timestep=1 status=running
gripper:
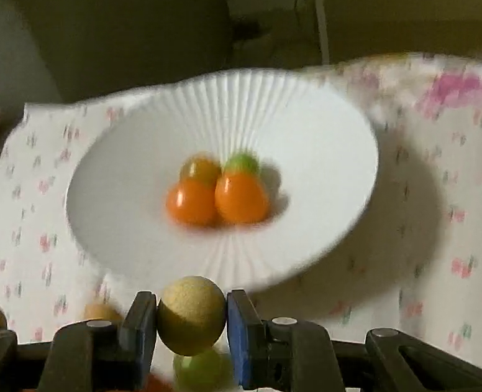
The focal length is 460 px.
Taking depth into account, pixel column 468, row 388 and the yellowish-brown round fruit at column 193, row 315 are 3.3 in apart.
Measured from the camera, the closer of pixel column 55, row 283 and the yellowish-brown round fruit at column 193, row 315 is the yellowish-brown round fruit at column 193, row 315.
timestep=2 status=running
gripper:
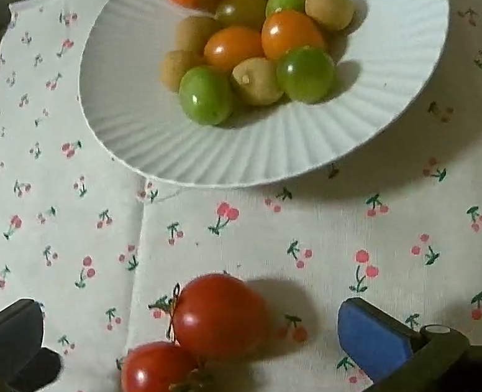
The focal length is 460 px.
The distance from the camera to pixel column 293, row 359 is 7.7 in.
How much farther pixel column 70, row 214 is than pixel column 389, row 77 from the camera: 2.9 in.
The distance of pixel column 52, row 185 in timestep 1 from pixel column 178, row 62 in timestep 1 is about 17.7 in.
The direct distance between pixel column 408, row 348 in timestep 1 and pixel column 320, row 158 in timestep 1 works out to 9.4 in.
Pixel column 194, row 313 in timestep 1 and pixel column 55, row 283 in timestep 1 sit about 8.4 in from each other.
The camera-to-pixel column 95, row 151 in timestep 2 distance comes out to 11.3 in.
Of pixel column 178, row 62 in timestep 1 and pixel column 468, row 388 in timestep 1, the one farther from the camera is pixel column 178, row 62 in timestep 1.
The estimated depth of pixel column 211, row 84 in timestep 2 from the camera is 8.7 in.
